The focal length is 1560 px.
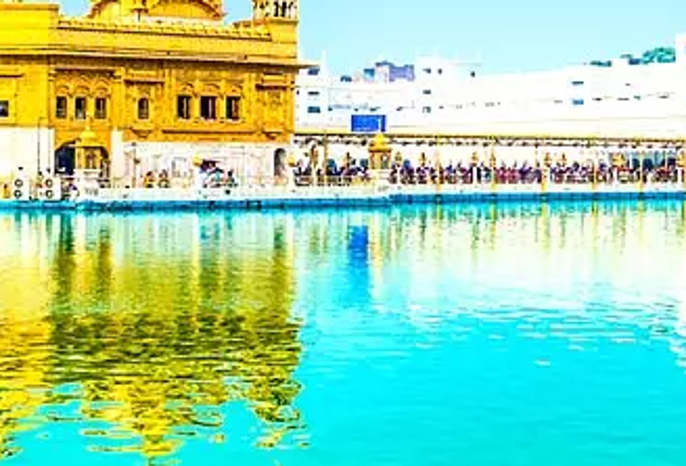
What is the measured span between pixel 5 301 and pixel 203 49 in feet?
123

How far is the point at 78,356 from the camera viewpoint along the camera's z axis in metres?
17.0

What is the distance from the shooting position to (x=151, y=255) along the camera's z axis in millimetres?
31728

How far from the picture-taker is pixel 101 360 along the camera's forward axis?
16711 mm

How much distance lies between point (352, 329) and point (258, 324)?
47.7 inches

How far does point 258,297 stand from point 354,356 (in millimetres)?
6158

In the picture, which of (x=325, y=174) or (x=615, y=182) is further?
(x=615, y=182)

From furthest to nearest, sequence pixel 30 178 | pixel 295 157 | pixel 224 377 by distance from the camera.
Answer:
pixel 295 157 > pixel 30 178 > pixel 224 377

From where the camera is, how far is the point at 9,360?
16.6m

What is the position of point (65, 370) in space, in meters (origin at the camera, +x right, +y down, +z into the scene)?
(-2.84, 1.42, 15.93)

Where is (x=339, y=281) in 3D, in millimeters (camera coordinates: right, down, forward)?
(-63, 823, 26979)

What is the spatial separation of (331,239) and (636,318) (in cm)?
1751

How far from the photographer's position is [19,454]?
11.9 metres

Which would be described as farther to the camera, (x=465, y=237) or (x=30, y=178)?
(x=30, y=178)

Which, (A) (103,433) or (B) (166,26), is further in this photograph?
(B) (166,26)

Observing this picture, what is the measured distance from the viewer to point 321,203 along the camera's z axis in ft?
189

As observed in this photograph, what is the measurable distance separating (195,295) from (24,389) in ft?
28.9

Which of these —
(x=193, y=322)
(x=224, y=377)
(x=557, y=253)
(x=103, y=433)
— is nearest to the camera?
(x=103, y=433)

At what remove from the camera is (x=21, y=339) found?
18308 mm

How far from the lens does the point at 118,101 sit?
56.7 m

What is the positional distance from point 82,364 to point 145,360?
0.71m

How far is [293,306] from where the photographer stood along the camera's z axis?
22.7 m

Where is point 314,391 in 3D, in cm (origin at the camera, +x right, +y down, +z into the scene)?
(-28, 153, 1517)
